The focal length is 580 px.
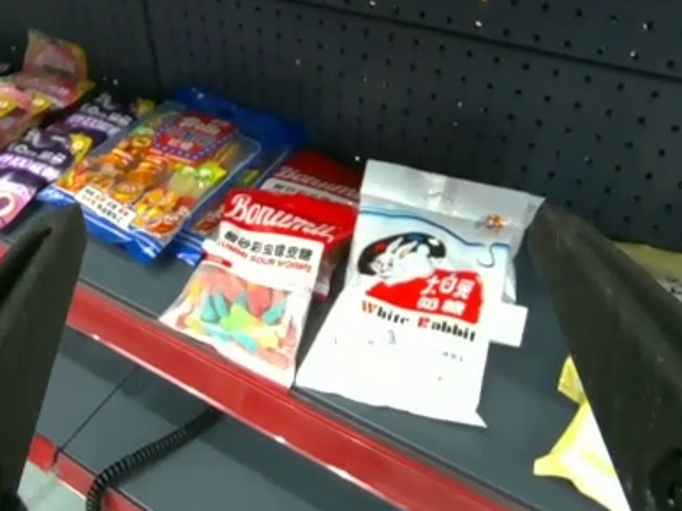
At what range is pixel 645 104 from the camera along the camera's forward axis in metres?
0.50

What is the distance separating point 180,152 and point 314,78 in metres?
0.16

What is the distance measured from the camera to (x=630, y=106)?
19.92 inches

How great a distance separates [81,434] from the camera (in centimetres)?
81.6

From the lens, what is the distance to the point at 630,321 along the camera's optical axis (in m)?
0.10

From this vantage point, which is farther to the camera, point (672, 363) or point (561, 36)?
point (561, 36)

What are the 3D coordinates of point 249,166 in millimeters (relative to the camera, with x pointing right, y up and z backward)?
(-96, 93, -600)

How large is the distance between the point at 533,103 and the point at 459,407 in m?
0.28

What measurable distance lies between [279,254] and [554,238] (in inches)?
14.60

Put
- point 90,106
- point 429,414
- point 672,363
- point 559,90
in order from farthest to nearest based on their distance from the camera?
point 90,106 > point 559,90 > point 429,414 > point 672,363

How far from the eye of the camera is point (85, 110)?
2.247ft

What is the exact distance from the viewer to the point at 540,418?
0.44 metres

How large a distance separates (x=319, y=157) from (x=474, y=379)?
1.022 ft

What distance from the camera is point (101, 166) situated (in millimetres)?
572

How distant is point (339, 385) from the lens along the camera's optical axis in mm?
437

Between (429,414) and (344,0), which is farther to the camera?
(344,0)

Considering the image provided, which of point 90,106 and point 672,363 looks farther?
point 90,106

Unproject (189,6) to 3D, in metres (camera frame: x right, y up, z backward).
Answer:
(-0.167, 0.277, -0.621)

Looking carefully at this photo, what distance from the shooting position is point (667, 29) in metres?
0.46

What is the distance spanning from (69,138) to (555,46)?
50.6cm

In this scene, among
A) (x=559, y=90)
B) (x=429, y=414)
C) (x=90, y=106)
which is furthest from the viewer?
(x=90, y=106)

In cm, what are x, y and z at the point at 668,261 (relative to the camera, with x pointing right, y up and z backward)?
(28.9, -0.5, -56.3)

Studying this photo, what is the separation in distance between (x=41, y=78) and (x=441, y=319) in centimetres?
63.2
